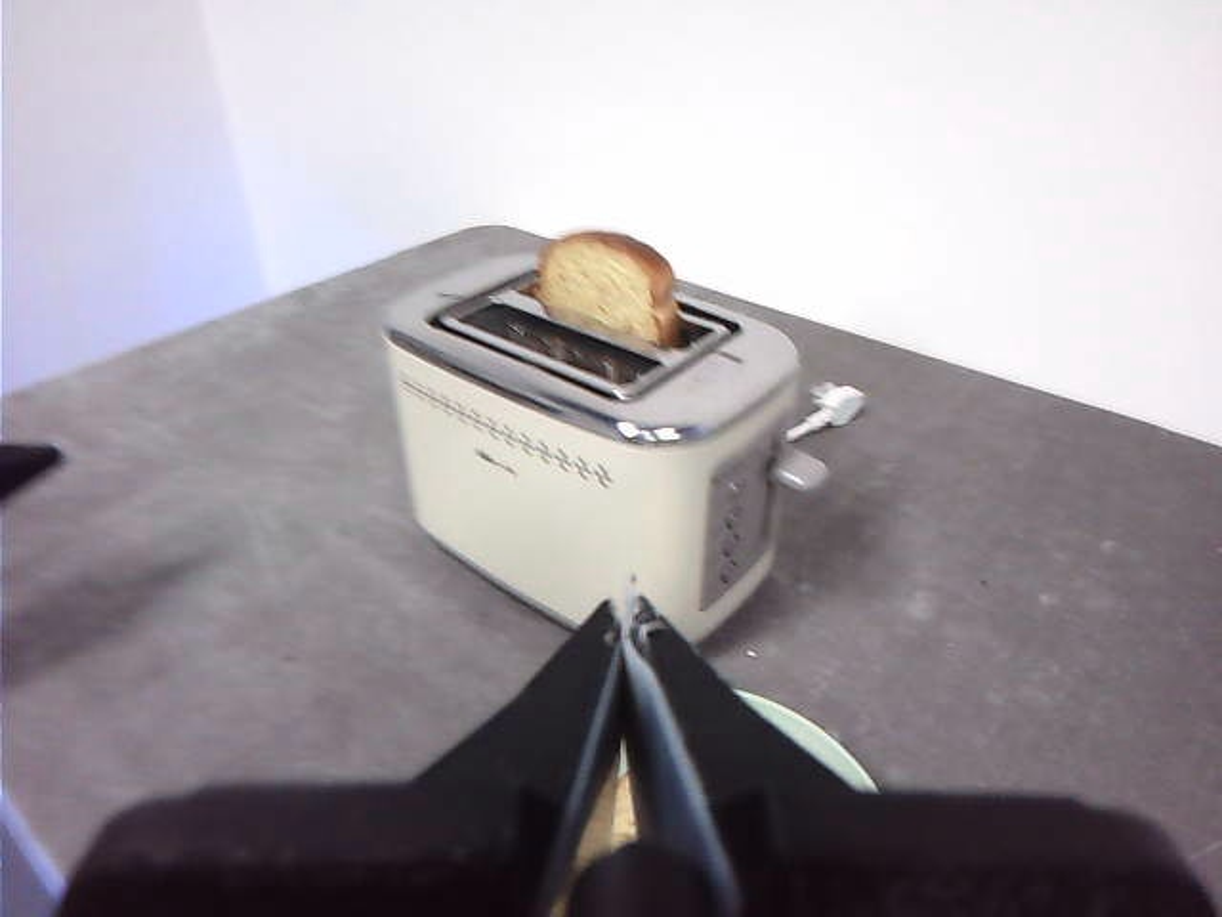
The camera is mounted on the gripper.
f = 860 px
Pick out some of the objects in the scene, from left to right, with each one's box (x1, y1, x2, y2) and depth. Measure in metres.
cream toaster: [386, 252, 827, 640], 0.459 m
bread slice: [535, 231, 682, 348], 0.504 m
white power plug: [785, 382, 865, 443], 0.736 m

